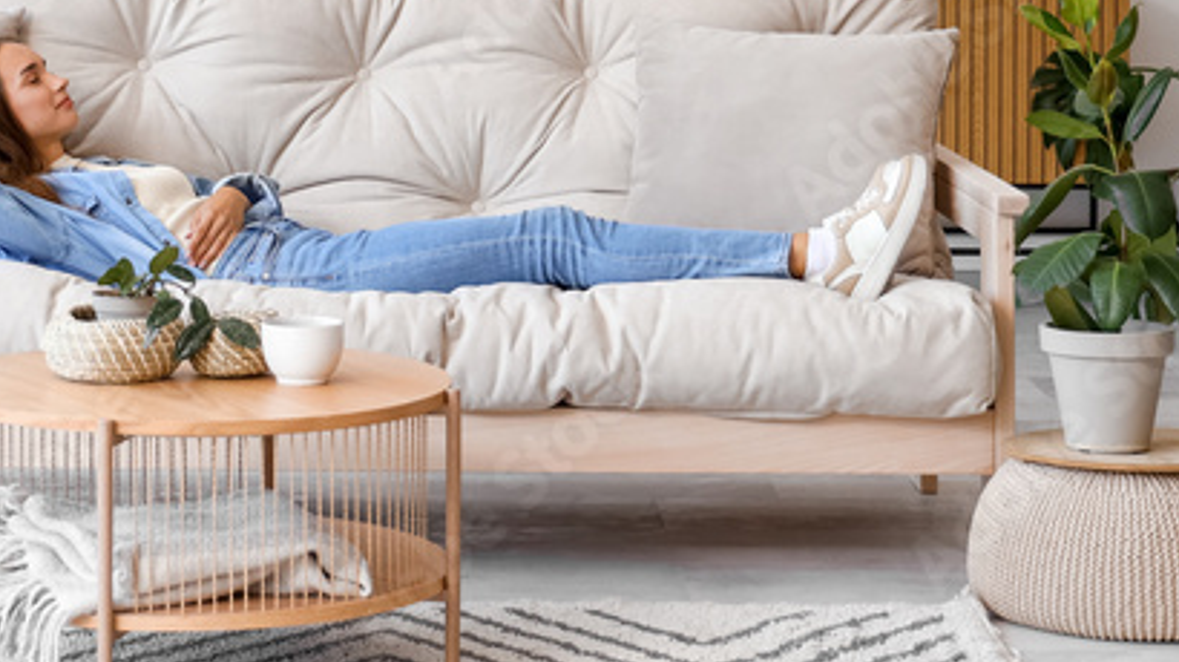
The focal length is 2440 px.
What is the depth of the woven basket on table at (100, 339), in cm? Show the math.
Edge pixels: (40, 340), (173, 348)
Real span ≈ 16.7 cm
Span in the image = √((173 - 40)² + (348 - 340)²) = 133 px
Depth = focal length · real span / span in the image = 2440 · 16.7 / 133 = 306.4 cm
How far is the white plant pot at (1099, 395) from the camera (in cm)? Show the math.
Edge pixels: (1040, 343), (1172, 343)
Real span ≈ 17.7 cm
Span in the image = 1172 - 1040 = 132 px
Depth = focal length · real span / span in the image = 2440 · 17.7 / 132 = 327.2 cm
